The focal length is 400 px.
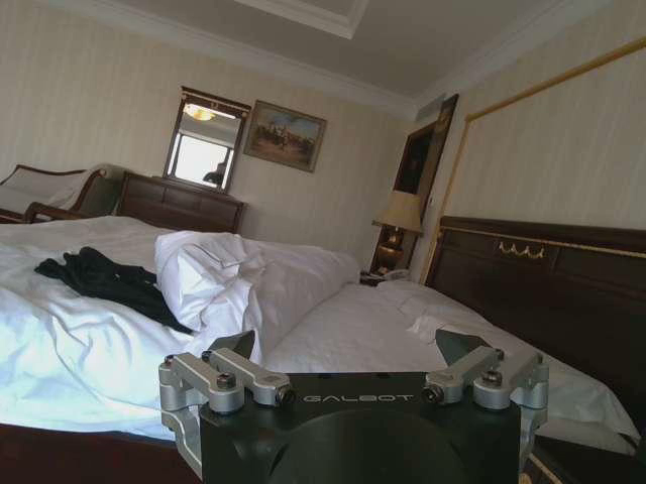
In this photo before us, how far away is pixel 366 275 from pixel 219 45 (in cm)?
283.1

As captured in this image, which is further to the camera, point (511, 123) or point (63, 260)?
point (511, 123)

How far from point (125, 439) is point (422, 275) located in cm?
244.9

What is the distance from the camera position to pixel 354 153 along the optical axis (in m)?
4.301

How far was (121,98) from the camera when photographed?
3.948m

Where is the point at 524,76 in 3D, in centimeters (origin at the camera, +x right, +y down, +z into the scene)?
(117.4, -100.0, 232.3)

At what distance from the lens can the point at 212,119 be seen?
13.308 feet

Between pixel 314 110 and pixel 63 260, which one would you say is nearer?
pixel 63 260

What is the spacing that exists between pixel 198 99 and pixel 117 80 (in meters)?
0.804

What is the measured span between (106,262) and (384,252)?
235.7 cm

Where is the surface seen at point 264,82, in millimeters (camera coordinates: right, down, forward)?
(-611, -1698, 4109)

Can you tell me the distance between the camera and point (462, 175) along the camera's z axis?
2771 mm

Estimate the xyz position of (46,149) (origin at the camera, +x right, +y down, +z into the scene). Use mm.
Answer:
(-2730, -953, 3903)

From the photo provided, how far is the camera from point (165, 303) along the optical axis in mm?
951

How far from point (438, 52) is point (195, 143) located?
245.3cm

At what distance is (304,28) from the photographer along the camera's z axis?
333.5cm

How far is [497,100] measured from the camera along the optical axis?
2564 millimetres

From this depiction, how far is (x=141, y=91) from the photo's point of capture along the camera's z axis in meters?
3.965

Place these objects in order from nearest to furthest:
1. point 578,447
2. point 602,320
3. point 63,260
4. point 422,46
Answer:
1. point 578,447
2. point 63,260
3. point 602,320
4. point 422,46

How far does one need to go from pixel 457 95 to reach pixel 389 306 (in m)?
2.029

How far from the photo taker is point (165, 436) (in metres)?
0.811

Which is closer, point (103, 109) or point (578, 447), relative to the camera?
point (578, 447)

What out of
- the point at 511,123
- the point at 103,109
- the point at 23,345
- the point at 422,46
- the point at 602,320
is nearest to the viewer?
the point at 23,345
